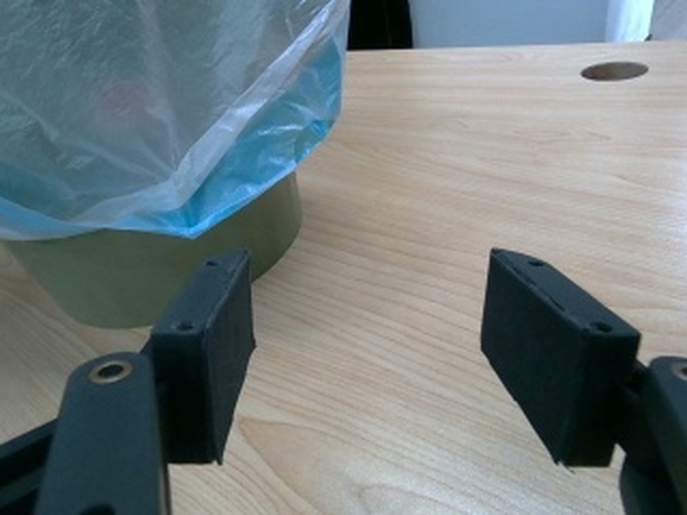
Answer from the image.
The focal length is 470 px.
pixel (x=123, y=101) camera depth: 17 cm
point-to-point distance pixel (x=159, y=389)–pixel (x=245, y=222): 18 cm
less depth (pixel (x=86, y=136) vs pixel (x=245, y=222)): pixel (x=86, y=136)
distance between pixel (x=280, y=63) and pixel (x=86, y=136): 8 cm
